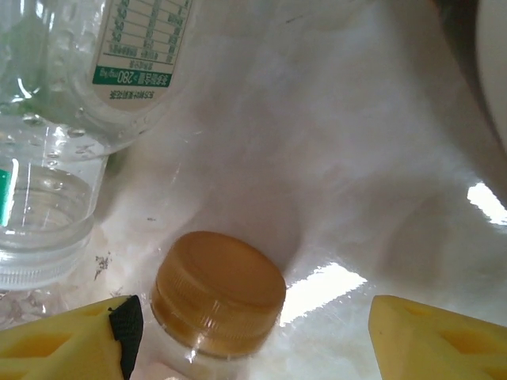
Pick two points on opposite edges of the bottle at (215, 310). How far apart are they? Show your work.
Physical span ≈ 4.2 cm
Opposite edges: (154, 283), (268, 333)
Span in the image = √((268 − 154)² + (333 − 283)²) = 124 px
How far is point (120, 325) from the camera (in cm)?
8.0
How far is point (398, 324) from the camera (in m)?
0.08
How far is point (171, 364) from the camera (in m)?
0.15
